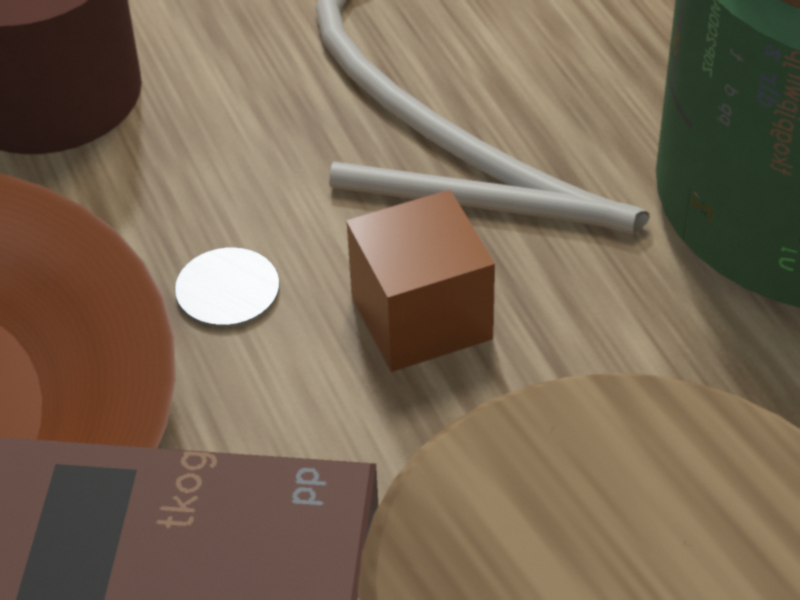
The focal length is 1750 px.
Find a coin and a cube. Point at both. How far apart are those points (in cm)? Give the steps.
Coin: at (227, 288), depth ~ 41.2 cm
Cube: at (421, 280), depth ~ 38.1 cm
Difference across the image ~ 4.5 cm
Depth difference = 41.2 - 38.1 = 3.1 cm
Total distance = sqrt(difference across the image**2 + depth difference**2) = sqrt(4.5**2 + 3.1**2) = 5.5 cm
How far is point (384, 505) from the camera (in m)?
0.20
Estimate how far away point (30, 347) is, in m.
0.40
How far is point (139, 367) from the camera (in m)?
0.38
